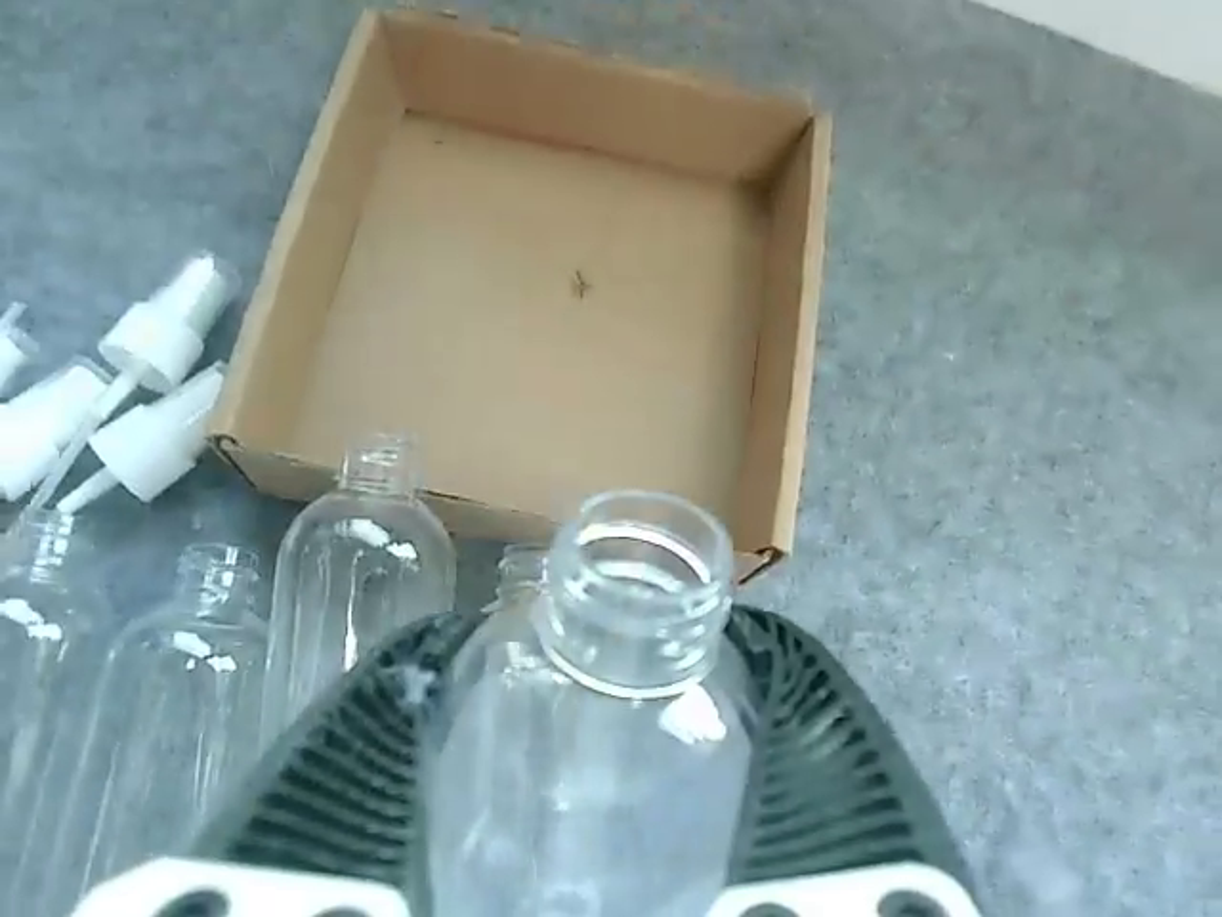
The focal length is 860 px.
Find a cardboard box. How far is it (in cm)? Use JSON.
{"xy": [308, 287], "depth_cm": 25.4}
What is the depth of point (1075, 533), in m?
0.288
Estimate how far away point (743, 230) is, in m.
0.309
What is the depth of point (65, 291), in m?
0.267
